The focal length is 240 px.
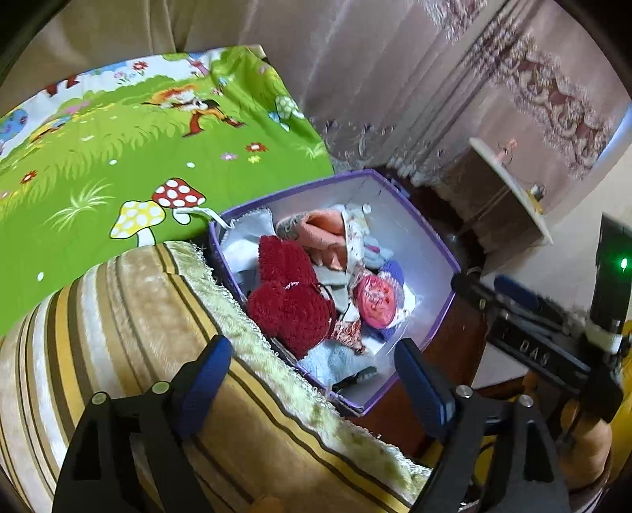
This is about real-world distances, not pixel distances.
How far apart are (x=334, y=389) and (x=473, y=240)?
6.109 feet

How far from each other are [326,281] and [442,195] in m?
1.820

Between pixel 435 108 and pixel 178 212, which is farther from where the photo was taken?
pixel 435 108

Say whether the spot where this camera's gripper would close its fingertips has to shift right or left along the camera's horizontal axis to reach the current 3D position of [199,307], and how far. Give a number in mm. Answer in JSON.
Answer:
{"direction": "left", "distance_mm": 68}

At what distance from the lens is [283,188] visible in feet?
0.973

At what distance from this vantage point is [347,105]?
2.584 ft

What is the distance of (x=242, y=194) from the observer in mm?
269

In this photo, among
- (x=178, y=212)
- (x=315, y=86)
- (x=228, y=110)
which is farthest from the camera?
(x=315, y=86)

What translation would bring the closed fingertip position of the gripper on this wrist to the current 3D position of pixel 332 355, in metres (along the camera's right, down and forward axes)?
(0.025, 0.062, 0.143)

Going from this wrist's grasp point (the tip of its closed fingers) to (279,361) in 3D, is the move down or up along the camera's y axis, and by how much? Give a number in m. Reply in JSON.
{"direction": "down", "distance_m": 0.020}

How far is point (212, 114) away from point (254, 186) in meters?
0.213

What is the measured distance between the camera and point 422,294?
16.74 inches

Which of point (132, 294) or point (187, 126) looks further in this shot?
point (187, 126)

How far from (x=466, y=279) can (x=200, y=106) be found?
1.631 feet

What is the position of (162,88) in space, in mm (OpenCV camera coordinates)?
(-338, -419, 357)

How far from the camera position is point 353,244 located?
30.4cm

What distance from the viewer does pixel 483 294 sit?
136 millimetres

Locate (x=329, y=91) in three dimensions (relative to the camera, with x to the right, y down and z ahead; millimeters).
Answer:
(66, -656, 703)

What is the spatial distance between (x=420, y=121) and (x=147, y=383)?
1.775 metres

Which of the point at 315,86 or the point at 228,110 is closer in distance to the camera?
the point at 228,110

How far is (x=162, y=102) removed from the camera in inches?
12.81

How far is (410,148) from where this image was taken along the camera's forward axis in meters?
1.455

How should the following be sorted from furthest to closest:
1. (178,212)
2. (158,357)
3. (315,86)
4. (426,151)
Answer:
(426,151)
(315,86)
(178,212)
(158,357)

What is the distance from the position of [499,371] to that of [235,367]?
132.0cm

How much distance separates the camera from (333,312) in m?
0.237

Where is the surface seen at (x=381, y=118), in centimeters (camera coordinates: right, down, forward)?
(32.4, -71.4, 93.4)

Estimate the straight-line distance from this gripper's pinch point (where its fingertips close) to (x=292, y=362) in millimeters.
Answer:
73
